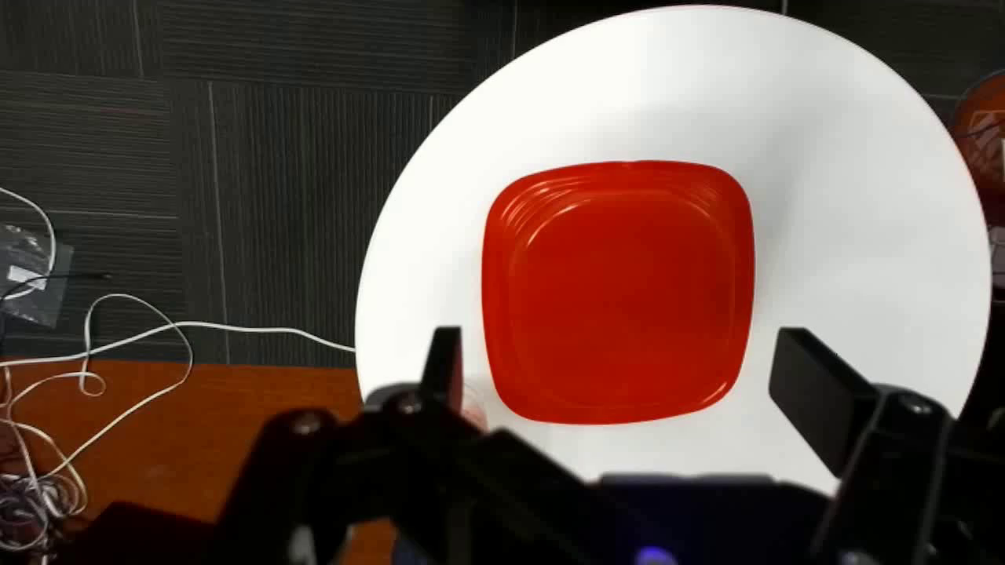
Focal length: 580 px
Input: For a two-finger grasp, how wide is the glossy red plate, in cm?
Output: The real width of the glossy red plate is roughly 24.7 cm.
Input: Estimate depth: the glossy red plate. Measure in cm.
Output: Along the camera's viewing axis, the glossy red plate is 49.6 cm out.
